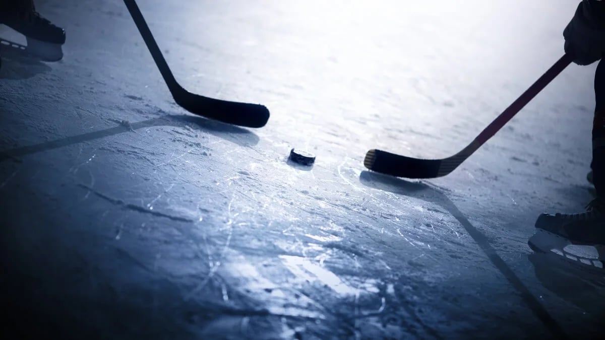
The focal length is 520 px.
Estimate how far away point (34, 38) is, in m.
2.03
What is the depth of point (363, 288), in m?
1.13
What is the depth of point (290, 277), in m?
1.11
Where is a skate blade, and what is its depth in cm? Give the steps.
Position in the image: (559, 249)
Opposite edges: (529, 238), (604, 262)
Apparent size = sqrt((604 - 529)**2 + (262 - 238)**2) = 79 px
Real size ~ 23.0 cm
Distance = focal length * real size / apparent size = 520 * 23.0 / 79 = 151.4 cm
